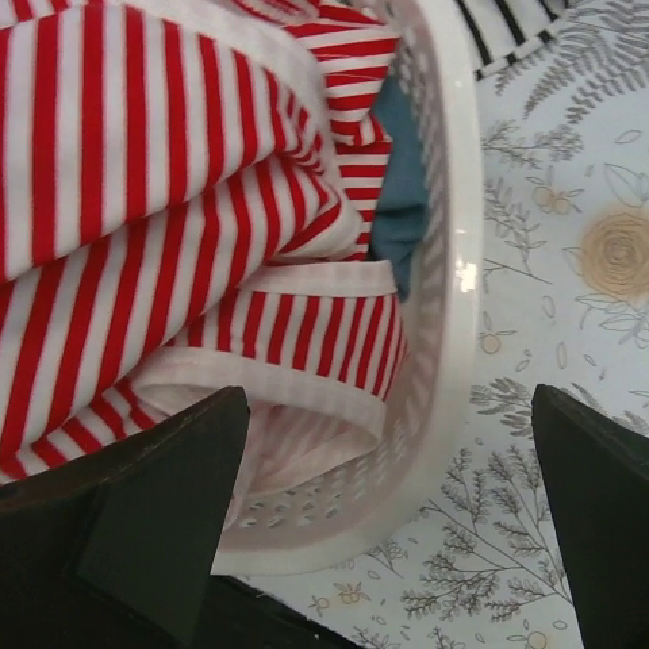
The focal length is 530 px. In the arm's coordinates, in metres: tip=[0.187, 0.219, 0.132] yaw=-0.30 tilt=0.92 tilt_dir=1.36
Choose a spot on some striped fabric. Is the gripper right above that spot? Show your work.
Striped fabric: at (506, 27)
Spot straight below the gripper: (410, 384)
Offset right in the picture ≈ 0.043 m
Offset up in the picture ≈ 0.170 m
Picture right, in the arm's axes = (cos(yaw), sin(yaw)) = (cos(-0.30), sin(-0.30)) = (0.955, -0.296)
Picture up, in the arm's axes = (-sin(yaw), cos(yaw)) = (0.296, 0.955)
Move = offset right × picture right + offset up × picture up = 0.043 × (0.955, -0.296) + 0.170 × (0.296, 0.955) = (0.091, 0.150) m
New position = tip + move = (0.187, 0.219) + (0.091, 0.150) = (0.278, 0.369) m
Length of the move = √(0.091² + 0.150²) = 0.175 m
Lined up (within 0.02 m)? 0.175 ≥ 0.02, so no
